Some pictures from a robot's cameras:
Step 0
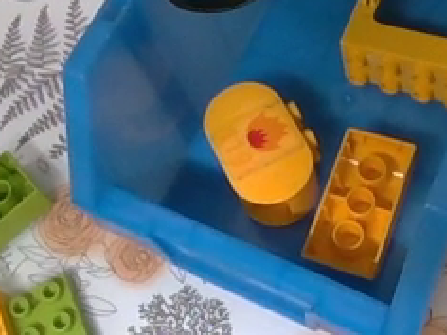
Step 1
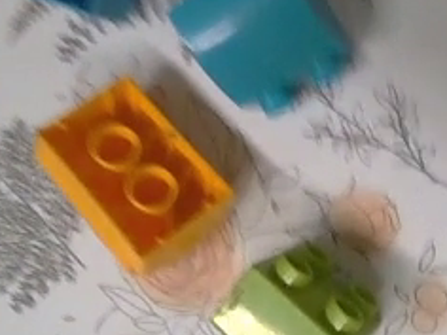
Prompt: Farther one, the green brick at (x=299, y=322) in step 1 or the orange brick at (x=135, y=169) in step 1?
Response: the orange brick

